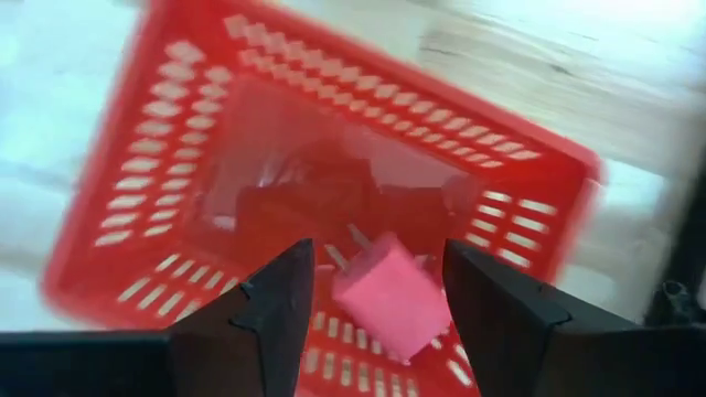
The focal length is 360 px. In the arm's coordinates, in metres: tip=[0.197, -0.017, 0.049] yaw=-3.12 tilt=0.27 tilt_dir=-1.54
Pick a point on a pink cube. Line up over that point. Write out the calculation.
Pink cube: at (392, 298)
Where the gripper would land: (374, 224)
Gap right in the picture ≈ 0.006 m
Gap up in the picture ≈ -0.023 m
Picture right, in the arm's axes = (cos(yaw), sin(yaw)) = (cos(-3.12), sin(-3.12)) = (-1.000, -0.022)
Picture up, in the arm's axes = (-sin(yaw), cos(yaw)) = (0.022, -1.000)
Move = gap right × picture right + gap up × picture up = 0.006 × (-1.000, -0.022) + (-0.023) × (0.022, -1.000) = (-0.007, 0.023) m
Goal = tip + move = (0.197, -0.017) + (-0.007, 0.023) = (0.190, 0.006) m
Length of the move = √((-0.007)² + 0.023²) = 0.024 m
Already lined up (within 0.02 m)? 0.024 ≥ 0.02, so no
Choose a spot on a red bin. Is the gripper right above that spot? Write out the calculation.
Red bin: at (177, 165)
Where the gripper would land: (374, 224)
Gap right in the picture ≈ -0.082 m
Gap up in the picture ≈ 0.027 m
Picture right, in the arm's axes = (cos(yaw), sin(yaw)) = (cos(-3.12), sin(-3.12)) = (-1.000, -0.022)
Picture up, in the arm's axes = (-sin(yaw), cos(yaw)) = (0.022, -1.000)
Move = gap right × picture right + gap up × picture up = -0.082 × (-1.000, -0.022) + 0.027 × (0.022, -1.000) = (0.083, -0.025) m
Goal = tip + move = (0.197, -0.017) + (0.083, -0.025) = (0.280, -0.042) m
Length of the move = √(0.083² + (-0.025)²) = 0.087 m
Lined up (within 0.02 m)? 0.087 ≥ 0.02, so no
